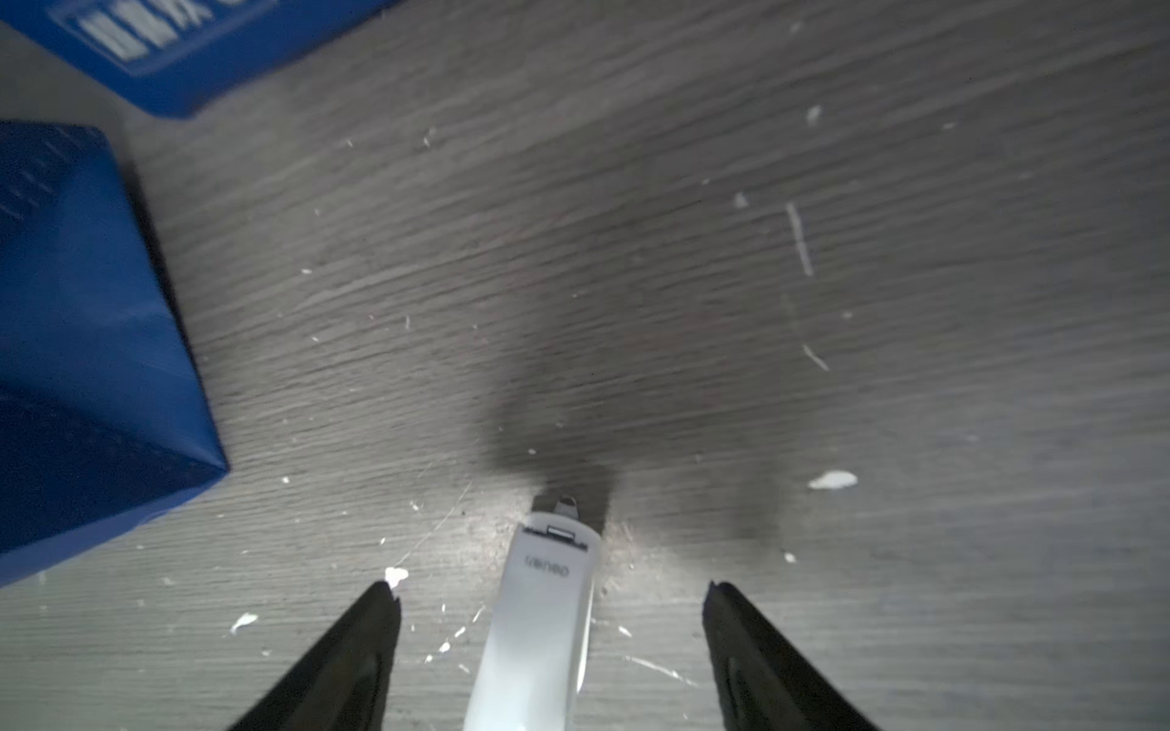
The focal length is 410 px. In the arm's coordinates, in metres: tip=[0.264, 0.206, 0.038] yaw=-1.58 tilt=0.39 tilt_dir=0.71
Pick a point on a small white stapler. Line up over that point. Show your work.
Small white stapler: at (537, 634)
Where the gripper would land: (566, 602)
Gap right in the picture ≈ -0.004 m
Gap up in the picture ≈ -0.002 m
Picture right, in the arm's axes = (cos(yaw), sin(yaw)) = (cos(-1.58), sin(-1.58)) = (-0.009, -1.000)
Picture up, in the arm's axes = (-sin(yaw), cos(yaw)) = (1.000, -0.009)
Move = gap right × picture right + gap up × picture up = -0.004 × (-0.009, -1.000) + (-0.002) × (1.000, -0.009) = (-0.002, 0.004) m
New position = tip + move = (0.264, 0.206) + (-0.002, 0.004) = (0.262, 0.210) m
Length of the move = √((-0.002)² + 0.004²) = 0.004 m
Already lined up (within 0.02 m)? 0.004 < 0.02, so yes
